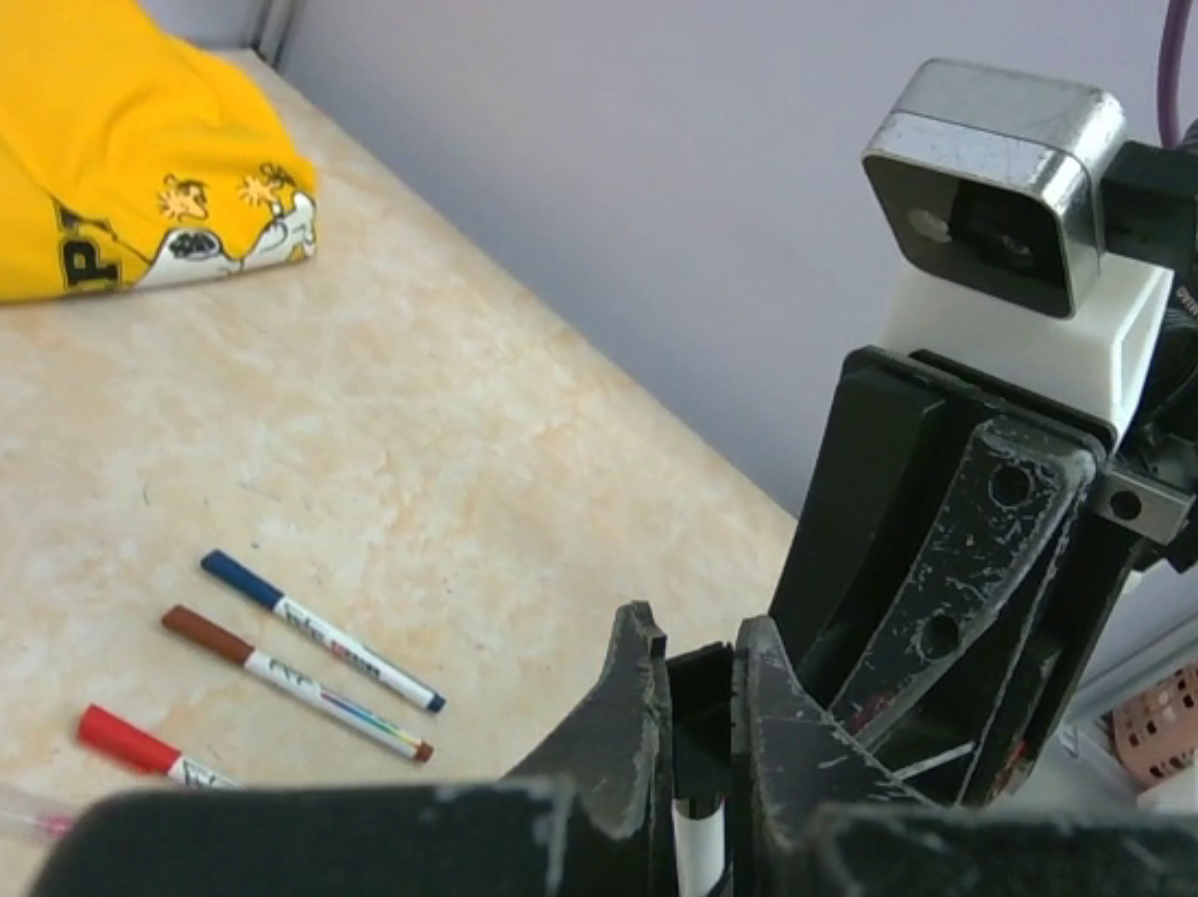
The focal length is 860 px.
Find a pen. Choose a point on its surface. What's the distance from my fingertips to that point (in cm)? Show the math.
Where the fingertips would meet: at (712, 635), depth ≈ 14.9 cm
Pen: at (223, 566), depth ≈ 42.9 cm
Ahead = object depth − fingertip depth = 42.9 − 14.9 = 28.0 cm
Right of the fingertips ≈ -24.6 cm
Down from the fingertips ≈ 0.2 cm
Straight-line distance = √(ahead² + right² + down²) = √(28.0² + (-24.6)² + 0.2²) = 37.3 cm
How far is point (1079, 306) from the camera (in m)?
0.165
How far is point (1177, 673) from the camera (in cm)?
83.5
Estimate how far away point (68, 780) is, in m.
0.342
